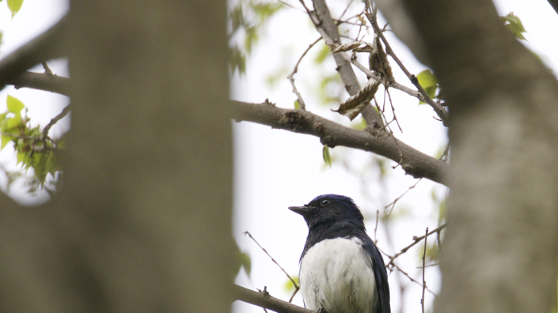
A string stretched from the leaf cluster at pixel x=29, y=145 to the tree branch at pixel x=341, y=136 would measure 7.4 inches.
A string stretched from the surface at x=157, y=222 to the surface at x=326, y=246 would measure 18.4 inches.
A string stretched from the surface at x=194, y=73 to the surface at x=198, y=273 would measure 2.3 inches.
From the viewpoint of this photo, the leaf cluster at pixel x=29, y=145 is 21.1 inches away.
